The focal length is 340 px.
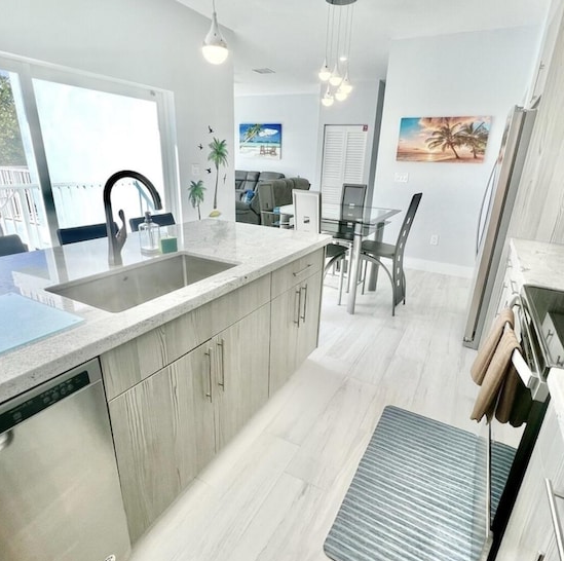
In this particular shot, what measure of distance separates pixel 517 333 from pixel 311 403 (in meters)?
1.18

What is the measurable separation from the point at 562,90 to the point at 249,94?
23.7 feet

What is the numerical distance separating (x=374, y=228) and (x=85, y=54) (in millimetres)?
2847

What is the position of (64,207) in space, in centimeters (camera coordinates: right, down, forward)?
(-204, -69, 328)

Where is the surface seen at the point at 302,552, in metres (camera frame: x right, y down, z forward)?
(0.08, 1.01, 1.24)

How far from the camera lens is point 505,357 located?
102 centimetres

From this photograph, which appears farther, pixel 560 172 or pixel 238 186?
pixel 238 186

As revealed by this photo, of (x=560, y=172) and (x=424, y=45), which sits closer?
(x=560, y=172)

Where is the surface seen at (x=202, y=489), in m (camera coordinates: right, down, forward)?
(-0.34, 0.91, 1.48)

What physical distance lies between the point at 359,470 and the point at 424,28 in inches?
167

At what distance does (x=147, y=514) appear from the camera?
3.91ft

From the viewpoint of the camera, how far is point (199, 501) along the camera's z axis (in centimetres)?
143

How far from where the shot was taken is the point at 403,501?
1431 millimetres

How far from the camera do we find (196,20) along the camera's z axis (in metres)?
3.72

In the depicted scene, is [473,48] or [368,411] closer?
[368,411]

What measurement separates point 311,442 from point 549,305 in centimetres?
124

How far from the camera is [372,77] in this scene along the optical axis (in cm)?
596

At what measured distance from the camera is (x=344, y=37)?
3965 mm

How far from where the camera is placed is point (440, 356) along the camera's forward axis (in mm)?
2553

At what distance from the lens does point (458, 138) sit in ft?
12.7

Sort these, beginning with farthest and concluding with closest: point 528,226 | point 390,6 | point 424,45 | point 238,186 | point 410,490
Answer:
1. point 238,186
2. point 424,45
3. point 390,6
4. point 528,226
5. point 410,490

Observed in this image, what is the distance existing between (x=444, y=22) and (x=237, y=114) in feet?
19.6

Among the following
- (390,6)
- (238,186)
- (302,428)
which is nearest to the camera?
(302,428)
